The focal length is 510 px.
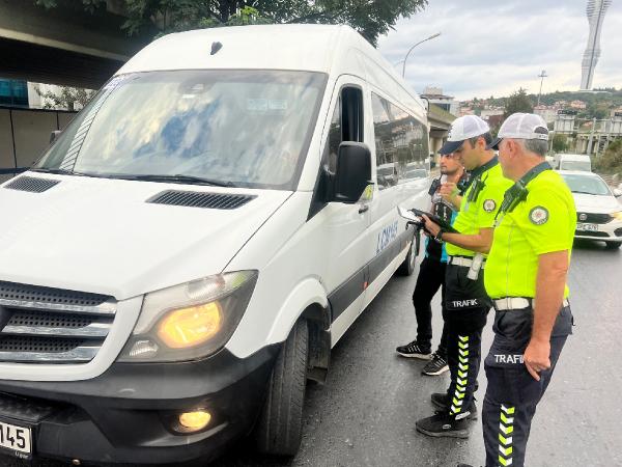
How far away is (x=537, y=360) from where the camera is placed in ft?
6.95

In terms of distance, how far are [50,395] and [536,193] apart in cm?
209

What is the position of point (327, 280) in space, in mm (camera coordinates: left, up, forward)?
(-96, -282, 3037)

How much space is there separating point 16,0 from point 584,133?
64335mm

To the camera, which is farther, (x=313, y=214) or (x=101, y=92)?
(x=101, y=92)

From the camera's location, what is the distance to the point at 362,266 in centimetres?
384

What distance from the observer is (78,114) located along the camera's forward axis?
3.63 meters

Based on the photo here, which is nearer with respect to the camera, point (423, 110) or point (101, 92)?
point (101, 92)

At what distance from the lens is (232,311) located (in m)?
2.09

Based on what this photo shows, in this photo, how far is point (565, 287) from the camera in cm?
222

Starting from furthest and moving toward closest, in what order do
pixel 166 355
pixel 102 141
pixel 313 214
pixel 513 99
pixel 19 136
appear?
1. pixel 513 99
2. pixel 19 136
3. pixel 102 141
4. pixel 313 214
5. pixel 166 355

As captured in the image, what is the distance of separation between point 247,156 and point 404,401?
2075 millimetres

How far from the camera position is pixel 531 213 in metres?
2.07

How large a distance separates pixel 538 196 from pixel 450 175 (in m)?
1.61

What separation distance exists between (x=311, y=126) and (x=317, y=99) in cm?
22

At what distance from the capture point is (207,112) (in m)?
3.09

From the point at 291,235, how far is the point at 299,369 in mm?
712

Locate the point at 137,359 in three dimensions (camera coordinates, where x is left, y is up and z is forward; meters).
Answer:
(0.67, -0.49, 1.97)

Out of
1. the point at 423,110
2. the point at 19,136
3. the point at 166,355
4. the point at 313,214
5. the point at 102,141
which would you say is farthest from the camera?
the point at 19,136

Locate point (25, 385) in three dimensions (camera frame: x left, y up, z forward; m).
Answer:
(1.11, -0.59, 1.98)

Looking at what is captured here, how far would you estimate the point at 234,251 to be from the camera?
214 centimetres

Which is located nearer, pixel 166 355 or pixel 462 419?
pixel 166 355

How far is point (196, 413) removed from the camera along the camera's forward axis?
207 centimetres
